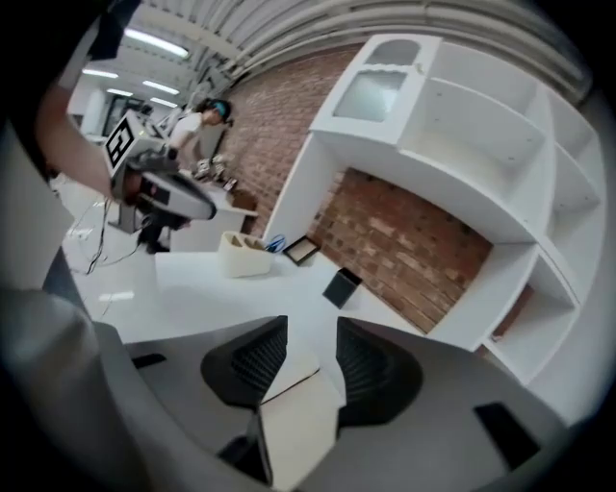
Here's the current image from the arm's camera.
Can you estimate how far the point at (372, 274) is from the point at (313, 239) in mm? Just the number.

357

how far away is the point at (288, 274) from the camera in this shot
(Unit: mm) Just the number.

538

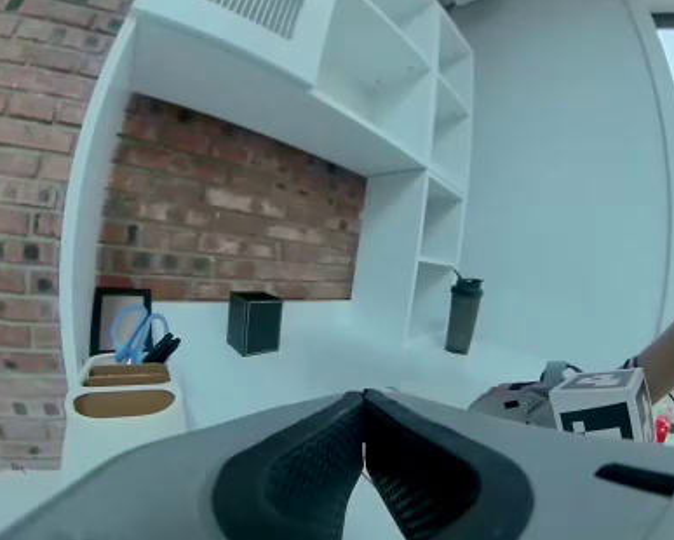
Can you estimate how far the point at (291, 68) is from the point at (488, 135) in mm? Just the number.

1073

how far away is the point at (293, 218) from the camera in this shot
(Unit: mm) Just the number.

764

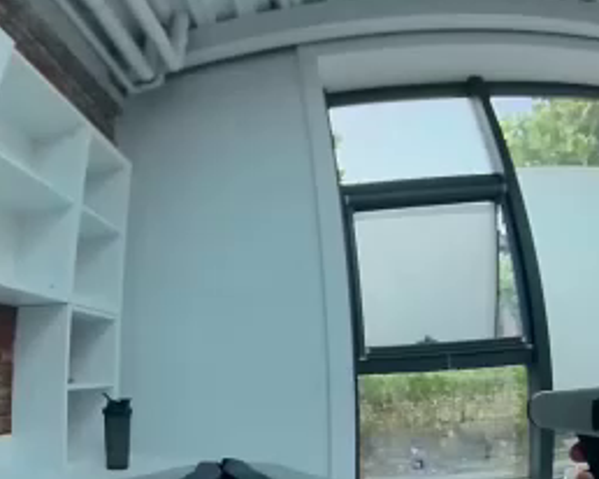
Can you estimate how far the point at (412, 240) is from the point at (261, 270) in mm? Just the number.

857

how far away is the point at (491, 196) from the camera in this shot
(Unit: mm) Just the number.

1855

